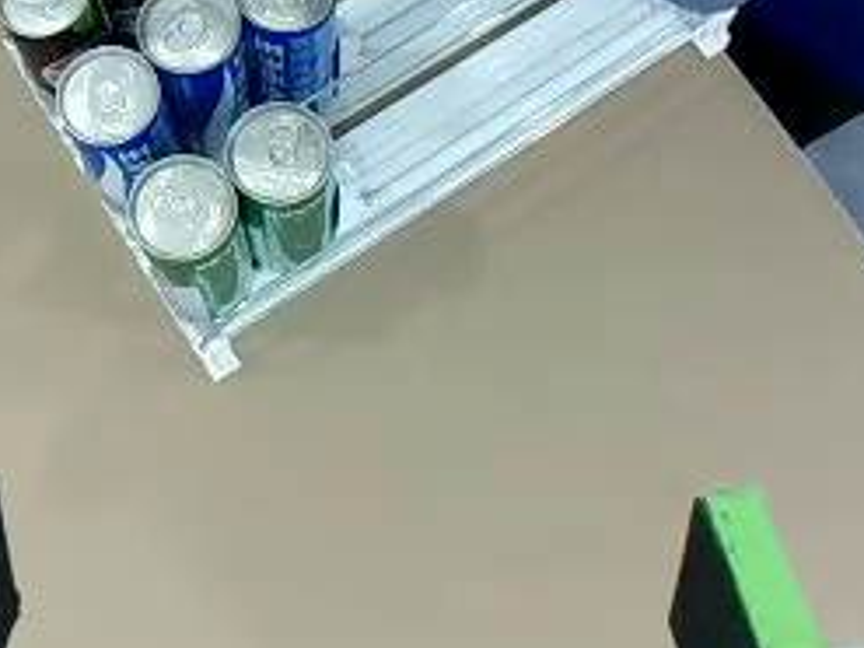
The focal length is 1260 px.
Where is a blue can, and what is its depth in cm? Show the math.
Location: (110, 96)
Opposite edges: (87, 53), (143, 166)
Size in the image = √((143 - 87)² + (166 - 53)²) = 126 px
Physical size ≈ 6.3 cm
Distance from the camera = focal length · physical size / size in the image = 1260 · 6.3 / 126 = 63.0 cm
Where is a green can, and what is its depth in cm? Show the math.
Location: (281, 148)
Opposite edges: (239, 193), (333, 181)
Size in the image = √((333 - 239)² + (193 - 181)²) = 95 px
Physical size ≈ 4.4 cm
Distance from the camera = focal length · physical size / size in the image = 1260 · 4.4 / 95 = 58.4 cm
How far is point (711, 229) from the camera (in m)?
0.725
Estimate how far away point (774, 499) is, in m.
0.671
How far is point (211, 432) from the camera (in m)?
0.692
